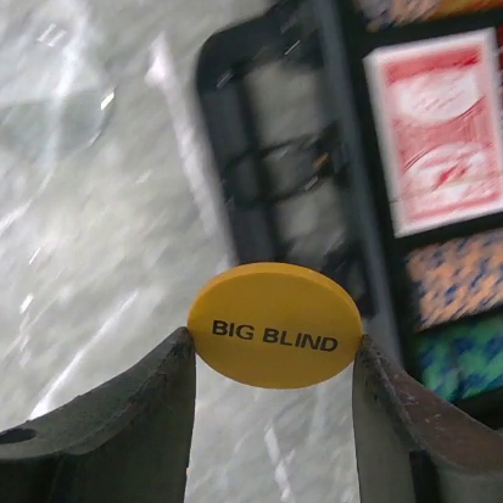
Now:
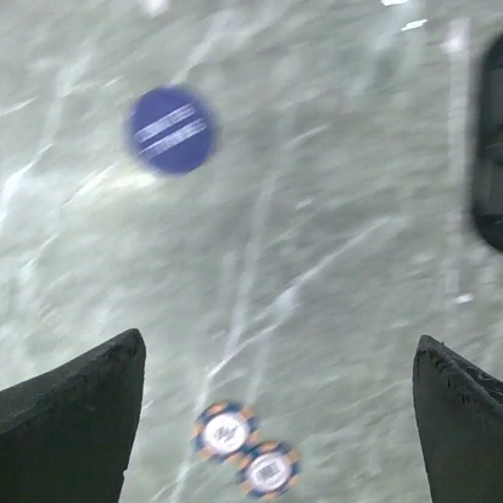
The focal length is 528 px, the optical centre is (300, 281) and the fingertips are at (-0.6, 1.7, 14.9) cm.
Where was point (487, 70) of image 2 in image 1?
[201, 94]
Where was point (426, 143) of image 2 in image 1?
[160, 195]
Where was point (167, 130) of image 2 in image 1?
out of view
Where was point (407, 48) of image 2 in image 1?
[97, 91]
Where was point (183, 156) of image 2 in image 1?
out of view
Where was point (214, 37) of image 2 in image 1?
out of view
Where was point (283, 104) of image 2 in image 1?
out of view
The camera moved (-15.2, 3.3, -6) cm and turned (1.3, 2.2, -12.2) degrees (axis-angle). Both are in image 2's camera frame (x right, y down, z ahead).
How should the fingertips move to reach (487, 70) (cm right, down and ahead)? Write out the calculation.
In image 1: (201, 94)
Lens distortion: small
With the camera's turn undone = (201, 94) rotated by (-1.3, -2.2, 12.2) degrees = (221, 87)
Shift in x = 221 - 487 = -266 px
Pixels from centre = 221 - 300 = -79 px
Depth = (focal length · move right - pixels from centre · move ahead) / shift = (528 · (-15.2) - (-79) · (-6)) / (-266) = (-8025.6 - 474) / (-266) = -8499.6 / (-266) = 32.0 cm
Right of the camera ≈ 11.5 cm
Down from the camera ≈ -12.9 cm
From the fingertips = (right, down, depth) - fingertips = (11.5, -12.9, 32.0) - (-0.6, 1.7, 14.9) = (12.1, -14.6, 17.1) cm
Between the fingers? no
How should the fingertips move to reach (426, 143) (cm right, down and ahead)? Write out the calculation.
In image 1: (160, 195)
Lens distortion: small
With the camera's turn undone = (160, 195) rotated by (-1.3, -2.2, 12.2) degrees = (159, 176)
Shift in x = 159 - 426 = -267 px
Pixels from centre = 159 - 300 = -141 px
Depth = (focal length · move right - pixels from centre · move ahead) / shift = (528 · (-15.2) - (-141) · (-6)) / (-267) = (-8025.6 - 846) / (-267) = -8871.6 / (-267) = 33.2 cm
Right of the camera = (x - centre x) · depth / focal length = (426 - 300) · 33.2 / 528 = 7.9 cm
Down from the camera = (y - centre y) · depth / focal length = (143 - 281) · 33.2 / 528 = -8.7 cm
From the fingertips = (right, down, depth) - fingertips = (7.9, -8.7, 33.2) - (-0.6, 1.7, 14.9) = (8.5, -10.4, 18.3) cm
Between the fingers? no
